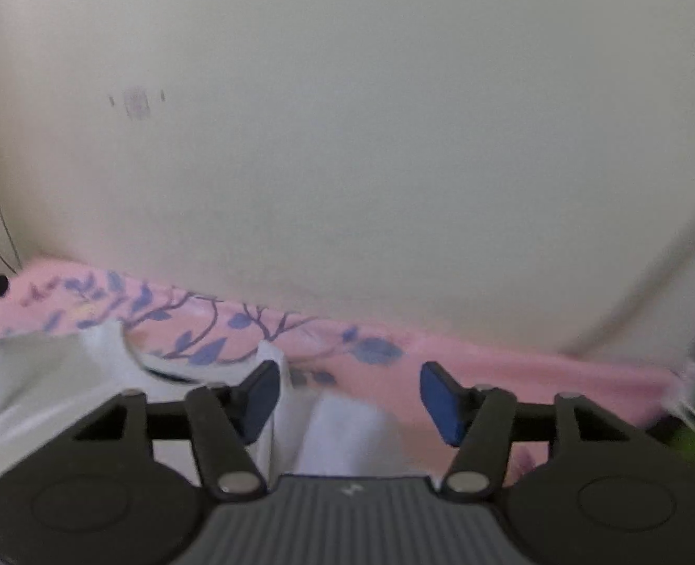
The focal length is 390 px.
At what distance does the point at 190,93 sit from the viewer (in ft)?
0.85

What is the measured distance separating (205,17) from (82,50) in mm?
180

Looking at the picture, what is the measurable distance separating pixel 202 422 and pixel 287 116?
0.720ft

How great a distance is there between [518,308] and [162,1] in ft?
1.17

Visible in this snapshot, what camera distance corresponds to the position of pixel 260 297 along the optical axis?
1.185 feet

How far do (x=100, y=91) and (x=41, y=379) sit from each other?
0.986 feet

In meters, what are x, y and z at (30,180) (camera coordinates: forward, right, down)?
(0.441, -0.494, -0.155)

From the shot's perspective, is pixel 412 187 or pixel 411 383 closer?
pixel 412 187

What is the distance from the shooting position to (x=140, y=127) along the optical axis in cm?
30.0

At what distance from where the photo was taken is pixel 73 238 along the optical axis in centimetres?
46.6

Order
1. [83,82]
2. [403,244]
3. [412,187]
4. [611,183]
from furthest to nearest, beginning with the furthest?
[83,82] → [403,244] → [412,187] → [611,183]

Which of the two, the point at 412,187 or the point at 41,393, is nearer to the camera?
the point at 412,187

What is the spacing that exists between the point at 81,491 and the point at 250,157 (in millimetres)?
264

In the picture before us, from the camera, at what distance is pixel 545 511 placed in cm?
4.6

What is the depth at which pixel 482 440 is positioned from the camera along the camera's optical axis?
0.07 meters

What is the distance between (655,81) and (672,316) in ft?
0.52

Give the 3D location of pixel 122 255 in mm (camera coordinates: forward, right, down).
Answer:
(427, -279, -32)

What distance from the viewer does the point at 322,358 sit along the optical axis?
1.055 ft

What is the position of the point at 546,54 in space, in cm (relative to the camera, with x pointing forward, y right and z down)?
(16.0, 10.5, -12.0)

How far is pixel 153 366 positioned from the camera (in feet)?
1.07

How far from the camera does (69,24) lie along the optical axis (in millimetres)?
258

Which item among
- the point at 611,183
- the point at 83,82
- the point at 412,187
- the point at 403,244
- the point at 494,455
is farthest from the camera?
the point at 83,82

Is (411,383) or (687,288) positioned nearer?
(687,288)
